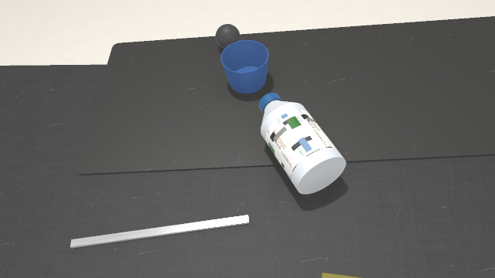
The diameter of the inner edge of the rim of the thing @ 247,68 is 0.066 m.
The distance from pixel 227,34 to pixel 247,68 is 0.062 m.
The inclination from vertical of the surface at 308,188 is 0 deg.
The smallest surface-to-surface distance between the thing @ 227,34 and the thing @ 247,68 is 0.035 m.
